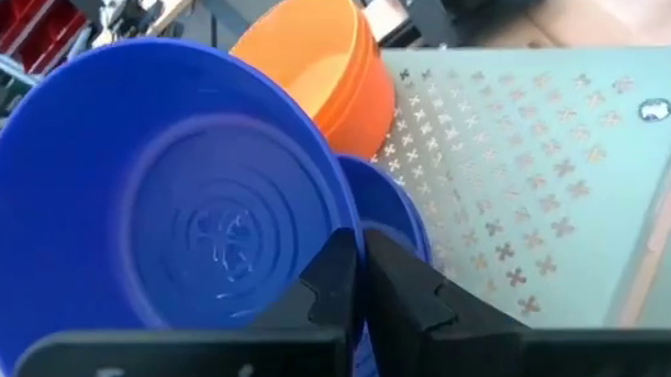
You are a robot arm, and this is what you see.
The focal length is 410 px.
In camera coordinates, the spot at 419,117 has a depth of 0.216 metres.
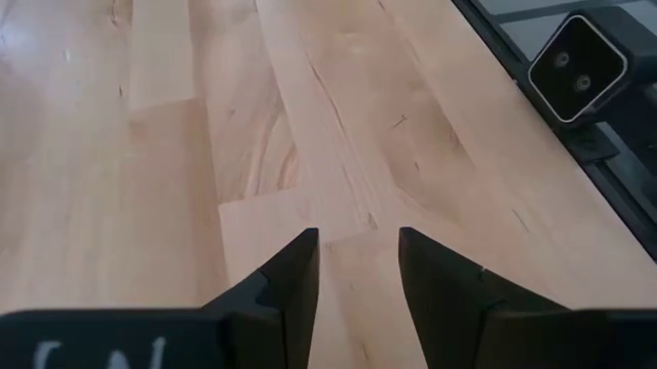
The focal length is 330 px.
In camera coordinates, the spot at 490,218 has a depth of 0.165 metres.
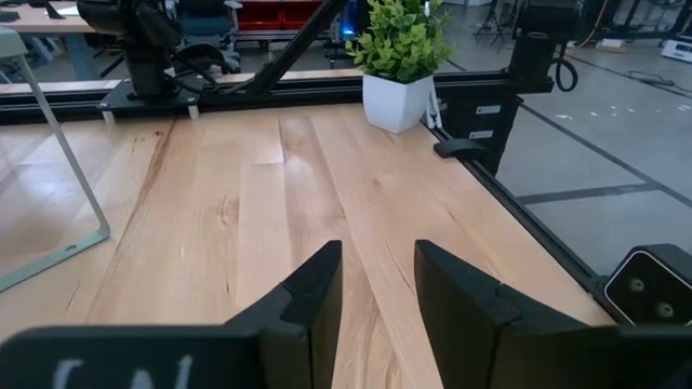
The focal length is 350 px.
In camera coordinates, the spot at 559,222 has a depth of 1.634 metres.
